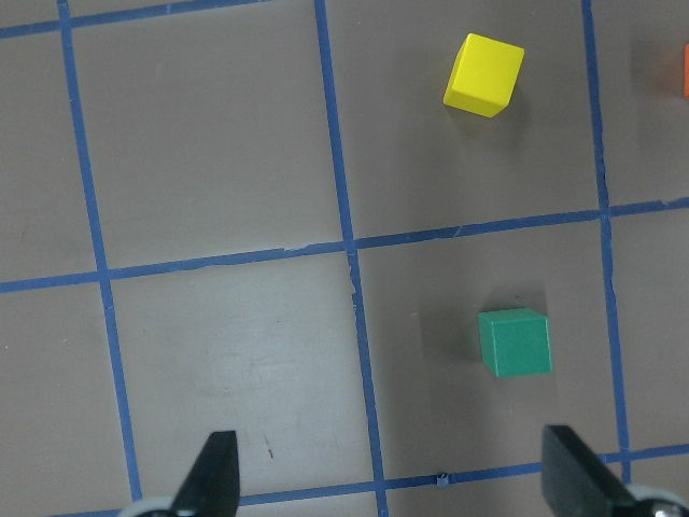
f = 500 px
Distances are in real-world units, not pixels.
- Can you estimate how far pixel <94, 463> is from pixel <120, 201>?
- About 26.1 cm apart.
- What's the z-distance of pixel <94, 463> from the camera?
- Around 49.6 cm.
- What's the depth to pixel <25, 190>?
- Roughly 47.8 cm from the viewpoint.
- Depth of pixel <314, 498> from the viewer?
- The depth is 49.6 cm.
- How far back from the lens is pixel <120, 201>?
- It's roughly 47.8 cm from the lens.
